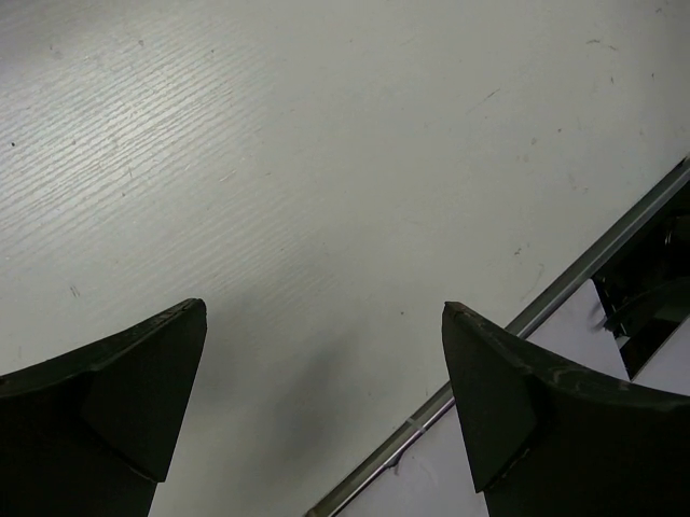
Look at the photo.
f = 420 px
The point at column 540, row 109 has a depth from the camera of 32.5 centimetres.
From where the picture was taken, the point at column 73, row 31 is about 21.3 centimetres away.
Along the viewing axis, the point at column 193, row 471 lies beyond the point at column 143, row 376 by 14.6 centimetres.
From the lens, the point at column 283, row 17 is about 25.0 centimetres away.
Measured in 3D, the distance from the point at column 73, row 31 to the point at column 540, row 109 is 31.3 centimetres.
The real-world distance between the point at column 215, row 59 and the point at column 143, row 376 is approximately 19.7 centimetres.
The distance between the camera and the point at column 215, row 59 comes out to 23.8 centimetres.
